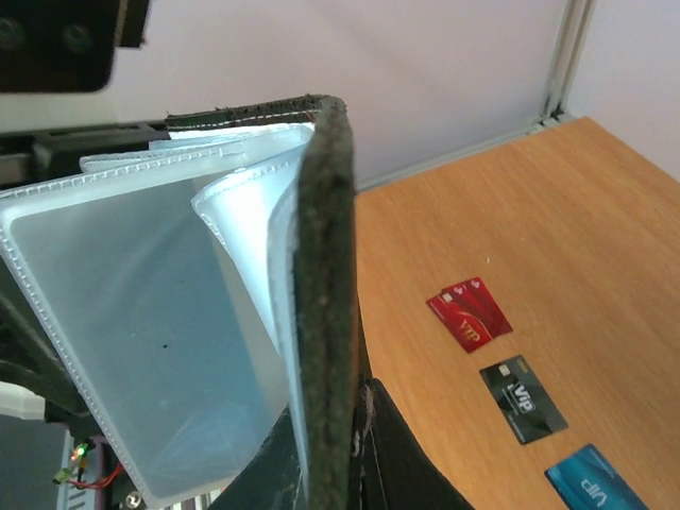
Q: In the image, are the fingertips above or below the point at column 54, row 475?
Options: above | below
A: above
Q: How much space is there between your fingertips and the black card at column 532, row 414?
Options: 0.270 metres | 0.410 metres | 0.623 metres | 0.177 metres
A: 0.410 metres
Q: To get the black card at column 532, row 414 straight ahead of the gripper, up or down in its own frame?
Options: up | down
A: down
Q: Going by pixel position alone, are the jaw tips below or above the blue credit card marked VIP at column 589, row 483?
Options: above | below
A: above
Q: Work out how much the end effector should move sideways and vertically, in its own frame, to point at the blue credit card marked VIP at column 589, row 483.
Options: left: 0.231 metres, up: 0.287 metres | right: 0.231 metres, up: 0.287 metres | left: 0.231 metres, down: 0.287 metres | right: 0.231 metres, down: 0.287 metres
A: right: 0.231 metres, down: 0.287 metres
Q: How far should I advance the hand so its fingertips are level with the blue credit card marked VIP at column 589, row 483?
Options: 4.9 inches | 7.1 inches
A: 7.1 inches
